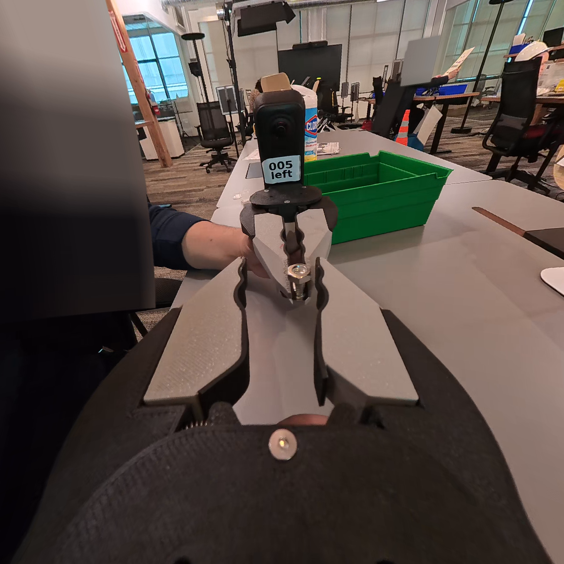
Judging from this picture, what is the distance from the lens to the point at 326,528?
0.129ft

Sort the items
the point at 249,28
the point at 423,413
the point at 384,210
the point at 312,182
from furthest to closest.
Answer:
the point at 249,28 → the point at 312,182 → the point at 384,210 → the point at 423,413

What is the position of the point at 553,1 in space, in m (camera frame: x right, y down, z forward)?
(5.071, -5.235, 4.414)

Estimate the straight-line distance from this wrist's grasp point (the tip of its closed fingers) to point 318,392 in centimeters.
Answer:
10.2

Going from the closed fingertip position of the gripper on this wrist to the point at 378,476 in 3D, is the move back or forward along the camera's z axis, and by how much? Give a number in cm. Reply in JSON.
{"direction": "back", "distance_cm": 10.7}

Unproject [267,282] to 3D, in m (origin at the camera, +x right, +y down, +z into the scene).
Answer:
(-0.022, 0.001, 0.369)

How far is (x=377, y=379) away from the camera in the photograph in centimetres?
6.7

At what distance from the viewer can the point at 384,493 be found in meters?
0.04

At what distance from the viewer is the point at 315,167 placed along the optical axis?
0.54 m

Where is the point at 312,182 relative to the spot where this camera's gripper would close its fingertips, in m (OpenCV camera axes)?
(0.073, -0.218, 0.402)

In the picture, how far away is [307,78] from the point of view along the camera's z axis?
4.38 meters

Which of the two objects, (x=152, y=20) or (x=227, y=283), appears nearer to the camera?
(x=227, y=283)

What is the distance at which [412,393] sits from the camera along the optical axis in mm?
64

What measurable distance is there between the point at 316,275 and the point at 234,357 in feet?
0.22

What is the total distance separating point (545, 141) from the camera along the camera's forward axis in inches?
77.93

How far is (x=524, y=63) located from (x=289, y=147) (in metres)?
2.94

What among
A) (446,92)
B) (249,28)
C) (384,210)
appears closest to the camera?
(384,210)

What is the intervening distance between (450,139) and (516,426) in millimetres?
5830

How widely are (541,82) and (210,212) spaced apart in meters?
3.41

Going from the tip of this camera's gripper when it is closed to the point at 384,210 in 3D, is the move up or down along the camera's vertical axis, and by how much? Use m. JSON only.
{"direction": "up", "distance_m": 0.111}

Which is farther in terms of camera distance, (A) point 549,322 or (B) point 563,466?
(A) point 549,322

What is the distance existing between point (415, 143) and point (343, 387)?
14.553 ft

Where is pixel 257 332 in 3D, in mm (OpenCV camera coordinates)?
(-31, 62, 293)

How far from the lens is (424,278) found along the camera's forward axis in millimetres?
344

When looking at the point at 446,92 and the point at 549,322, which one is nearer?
the point at 549,322

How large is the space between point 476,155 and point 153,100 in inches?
221.74

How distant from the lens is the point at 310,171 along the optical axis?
1.771 feet
